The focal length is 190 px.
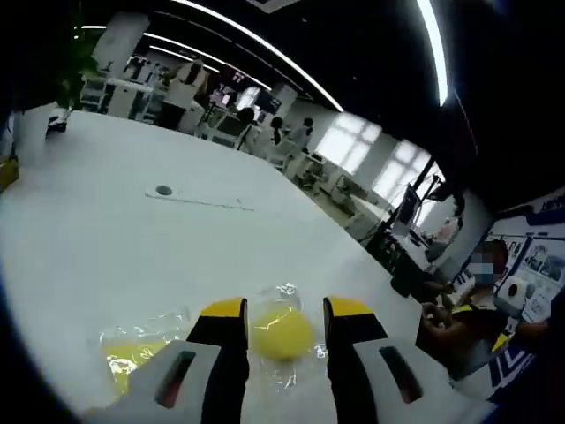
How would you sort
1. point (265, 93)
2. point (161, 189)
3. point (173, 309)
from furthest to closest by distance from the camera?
1. point (265, 93)
2. point (161, 189)
3. point (173, 309)

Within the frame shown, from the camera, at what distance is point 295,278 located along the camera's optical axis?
354mm

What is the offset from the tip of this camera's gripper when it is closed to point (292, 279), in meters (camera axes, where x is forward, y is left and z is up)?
(0.225, -0.016, -0.081)

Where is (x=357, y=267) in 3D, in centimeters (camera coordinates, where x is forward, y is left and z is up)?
(53.9, -22.4, -17.2)

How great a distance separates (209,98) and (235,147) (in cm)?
111.7

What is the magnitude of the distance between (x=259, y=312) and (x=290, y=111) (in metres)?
6.986

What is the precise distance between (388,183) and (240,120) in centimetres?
382.6

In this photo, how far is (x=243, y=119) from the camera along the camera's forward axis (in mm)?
2223

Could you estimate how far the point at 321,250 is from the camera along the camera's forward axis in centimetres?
51.7

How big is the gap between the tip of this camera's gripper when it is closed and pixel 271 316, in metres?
0.109

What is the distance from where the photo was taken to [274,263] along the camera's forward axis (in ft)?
1.194

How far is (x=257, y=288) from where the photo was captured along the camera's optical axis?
11.17 inches

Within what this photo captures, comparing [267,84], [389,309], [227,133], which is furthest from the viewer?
[267,84]

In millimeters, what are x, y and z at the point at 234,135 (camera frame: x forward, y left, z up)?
(2383, 715, 1065)

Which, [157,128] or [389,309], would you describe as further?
[157,128]

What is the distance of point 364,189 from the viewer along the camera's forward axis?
14.838ft

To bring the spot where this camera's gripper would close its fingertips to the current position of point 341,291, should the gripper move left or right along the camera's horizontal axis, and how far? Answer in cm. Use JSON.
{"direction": "right", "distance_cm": 13.0}

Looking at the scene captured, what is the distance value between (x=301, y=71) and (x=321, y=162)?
95.31 inches

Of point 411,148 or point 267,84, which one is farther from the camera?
point 267,84

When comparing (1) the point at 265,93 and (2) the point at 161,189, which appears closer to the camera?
(2) the point at 161,189

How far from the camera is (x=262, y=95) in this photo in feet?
9.897

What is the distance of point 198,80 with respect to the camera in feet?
5.764

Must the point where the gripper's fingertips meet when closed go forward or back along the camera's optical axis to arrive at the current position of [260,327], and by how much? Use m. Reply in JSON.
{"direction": "forward", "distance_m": 0.058}

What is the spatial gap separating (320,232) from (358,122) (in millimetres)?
5320

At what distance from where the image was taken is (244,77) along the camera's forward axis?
2.553 m

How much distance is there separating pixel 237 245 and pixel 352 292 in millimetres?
296

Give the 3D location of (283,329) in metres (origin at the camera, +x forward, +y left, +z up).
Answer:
(0.190, 0.002, -0.138)
